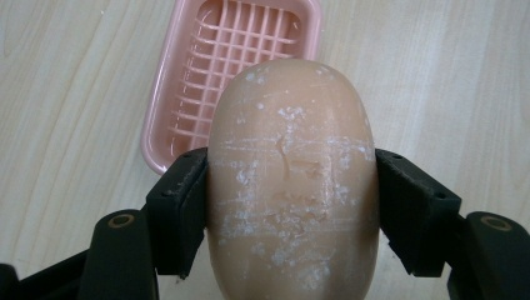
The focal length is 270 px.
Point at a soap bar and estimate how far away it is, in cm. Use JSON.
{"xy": [293, 219], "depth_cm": 7.2}
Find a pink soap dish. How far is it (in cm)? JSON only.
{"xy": [229, 34], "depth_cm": 17.2}
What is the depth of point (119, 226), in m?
0.064
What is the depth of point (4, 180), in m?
0.178
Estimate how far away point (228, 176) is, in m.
0.078
